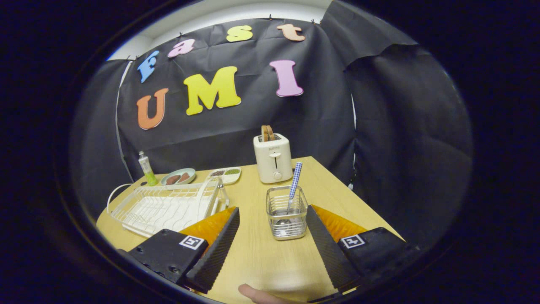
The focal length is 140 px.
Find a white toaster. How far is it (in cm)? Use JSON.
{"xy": [272, 151], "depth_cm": 43.3}
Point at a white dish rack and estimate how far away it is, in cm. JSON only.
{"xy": [171, 206], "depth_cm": 32.2}
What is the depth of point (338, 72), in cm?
65.9
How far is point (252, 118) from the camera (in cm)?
72.2
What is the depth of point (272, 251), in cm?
20.5
